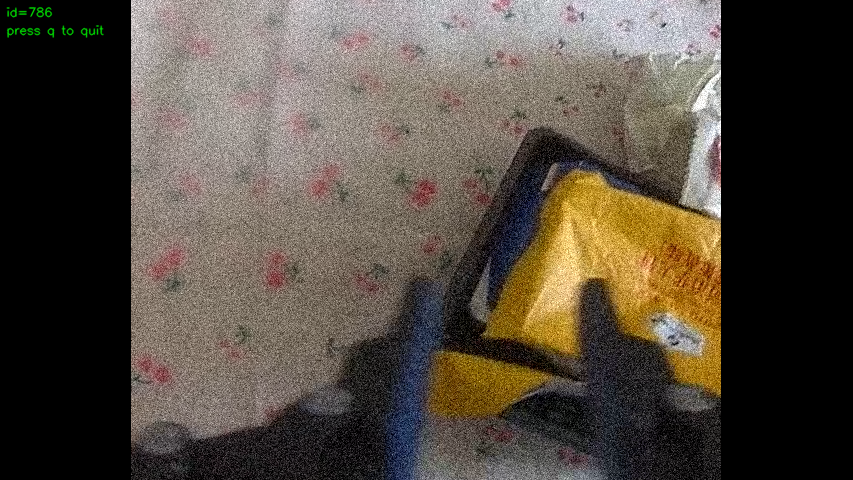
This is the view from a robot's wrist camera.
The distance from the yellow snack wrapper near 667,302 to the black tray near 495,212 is 69 mm.
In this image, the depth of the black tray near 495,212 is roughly 200 mm.
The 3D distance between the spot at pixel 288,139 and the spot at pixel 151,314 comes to 93 mm.
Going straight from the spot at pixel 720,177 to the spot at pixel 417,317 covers 140 mm.
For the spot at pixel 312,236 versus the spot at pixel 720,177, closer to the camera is the spot at pixel 720,177.
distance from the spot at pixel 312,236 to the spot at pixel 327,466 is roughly 151 mm
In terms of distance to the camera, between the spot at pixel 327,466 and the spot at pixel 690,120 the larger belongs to the spot at pixel 690,120.
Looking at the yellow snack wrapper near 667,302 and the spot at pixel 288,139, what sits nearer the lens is the yellow snack wrapper near 667,302.
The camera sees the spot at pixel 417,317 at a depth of 108 mm.
